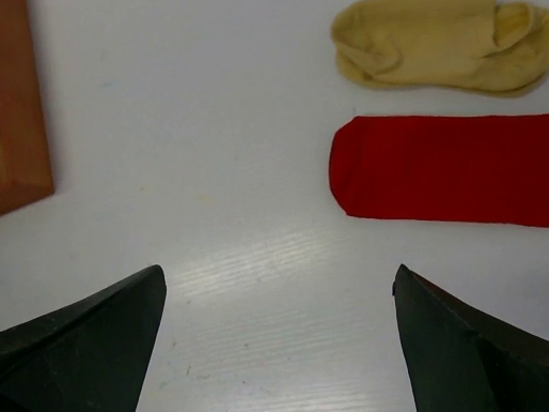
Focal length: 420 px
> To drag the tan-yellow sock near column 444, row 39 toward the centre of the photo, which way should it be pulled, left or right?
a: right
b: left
b
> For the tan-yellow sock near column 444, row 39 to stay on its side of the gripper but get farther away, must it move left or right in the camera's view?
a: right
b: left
a
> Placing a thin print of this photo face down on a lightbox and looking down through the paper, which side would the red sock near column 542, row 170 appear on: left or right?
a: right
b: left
b
